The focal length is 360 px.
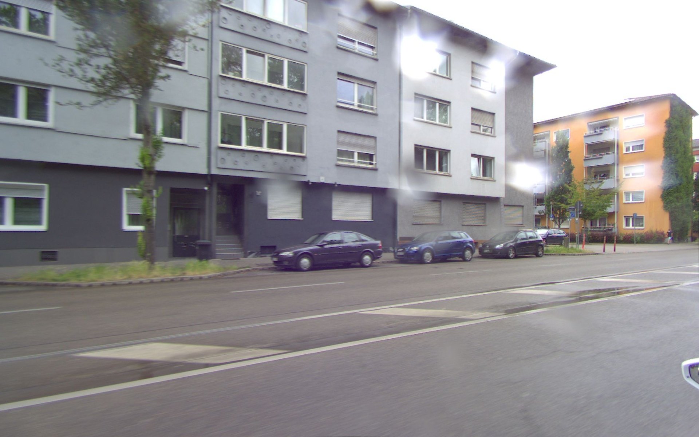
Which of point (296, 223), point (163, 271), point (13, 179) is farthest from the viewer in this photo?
point (296, 223)

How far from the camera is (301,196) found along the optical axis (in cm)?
1769

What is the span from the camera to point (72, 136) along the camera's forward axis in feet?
41.3

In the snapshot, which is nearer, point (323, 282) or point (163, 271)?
point (323, 282)

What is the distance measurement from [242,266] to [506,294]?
886 centimetres

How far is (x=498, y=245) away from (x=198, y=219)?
48.4 feet

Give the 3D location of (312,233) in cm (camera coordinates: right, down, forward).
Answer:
(-199, 58, 1788)

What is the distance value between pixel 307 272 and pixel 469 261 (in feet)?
23.1

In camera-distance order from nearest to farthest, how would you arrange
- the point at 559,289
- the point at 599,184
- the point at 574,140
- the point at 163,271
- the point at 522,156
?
the point at 559,289 < the point at 163,271 < the point at 522,156 < the point at 599,184 < the point at 574,140

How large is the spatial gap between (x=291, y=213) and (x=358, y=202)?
12.9 ft

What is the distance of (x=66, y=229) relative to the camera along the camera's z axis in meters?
12.7

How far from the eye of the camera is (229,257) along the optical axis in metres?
15.2

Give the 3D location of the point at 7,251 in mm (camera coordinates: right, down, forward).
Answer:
(-11408, 967, 11875)

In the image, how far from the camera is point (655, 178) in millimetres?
39339

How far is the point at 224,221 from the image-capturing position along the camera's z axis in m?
17.3

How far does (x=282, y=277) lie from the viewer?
9.87 metres

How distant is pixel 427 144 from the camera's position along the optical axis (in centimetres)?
2160

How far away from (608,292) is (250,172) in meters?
13.4

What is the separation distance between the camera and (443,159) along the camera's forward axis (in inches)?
895

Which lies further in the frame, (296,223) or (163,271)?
(296,223)

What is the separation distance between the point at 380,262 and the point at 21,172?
1297 cm

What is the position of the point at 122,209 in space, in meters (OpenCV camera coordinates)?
(-8.80, -0.42, 13.71)

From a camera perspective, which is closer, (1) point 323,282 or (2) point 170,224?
(1) point 323,282
